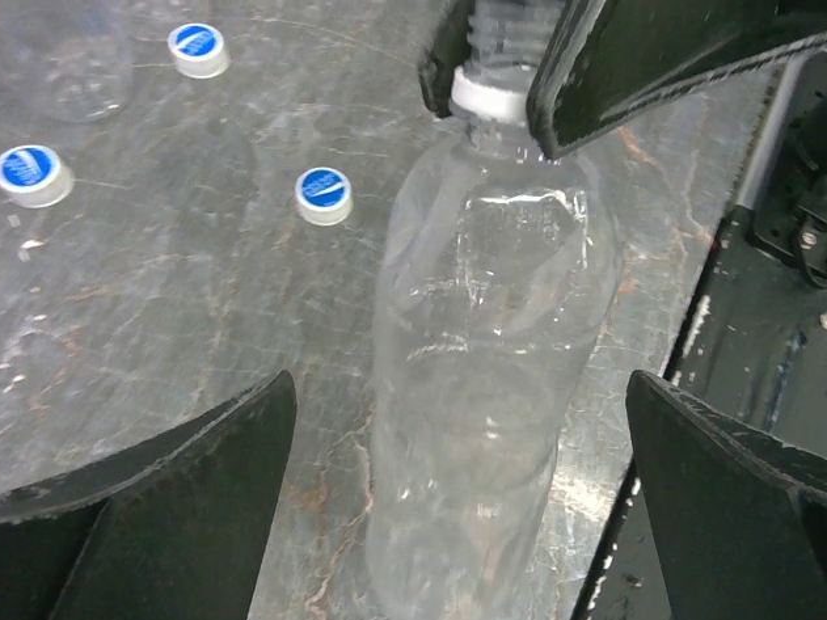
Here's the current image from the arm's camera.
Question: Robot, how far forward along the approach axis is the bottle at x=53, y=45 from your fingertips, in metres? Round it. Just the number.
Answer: 0.25

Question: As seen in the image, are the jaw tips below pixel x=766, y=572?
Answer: no

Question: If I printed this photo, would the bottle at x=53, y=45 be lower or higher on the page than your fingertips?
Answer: higher

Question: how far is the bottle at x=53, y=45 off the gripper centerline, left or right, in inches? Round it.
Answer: left by 9

